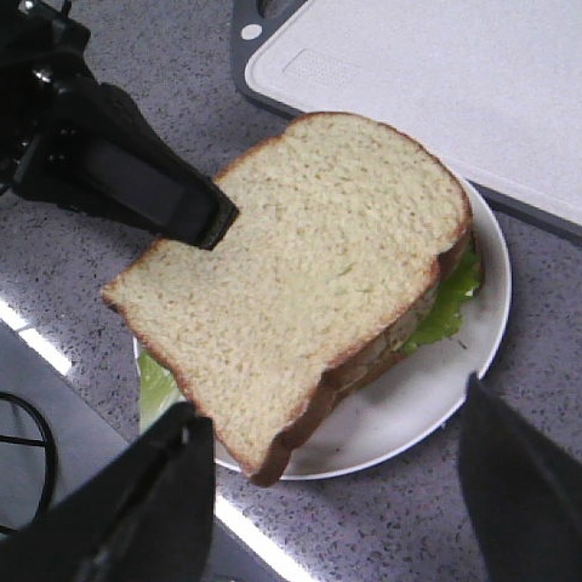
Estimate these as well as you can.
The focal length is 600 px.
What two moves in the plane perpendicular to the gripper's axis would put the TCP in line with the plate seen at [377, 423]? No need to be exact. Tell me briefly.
Move 2 centimeters to the right and 8 centimeters down.
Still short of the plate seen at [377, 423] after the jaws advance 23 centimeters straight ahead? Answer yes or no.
No.
